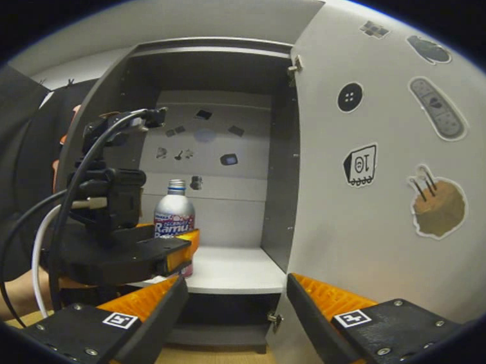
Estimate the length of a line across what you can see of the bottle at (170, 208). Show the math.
Physical span ≈ 6.5 cm
Opposite edges: (155, 208), (194, 208)
Apparent span = 194 − 155 = 39 px
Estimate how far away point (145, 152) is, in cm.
55.6
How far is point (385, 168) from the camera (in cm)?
12.2
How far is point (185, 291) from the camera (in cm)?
14.0
